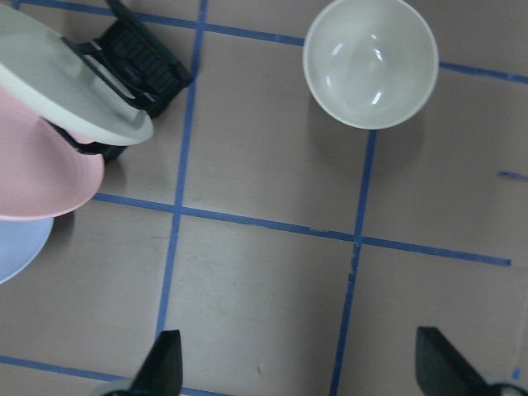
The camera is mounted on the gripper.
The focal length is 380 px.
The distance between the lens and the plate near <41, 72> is 36.6 centimeters.
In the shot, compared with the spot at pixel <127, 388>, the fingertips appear higher.
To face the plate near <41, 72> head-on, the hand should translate 22.9 centimeters to the left and 15.5 centimeters up.
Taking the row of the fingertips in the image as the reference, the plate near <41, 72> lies above it.
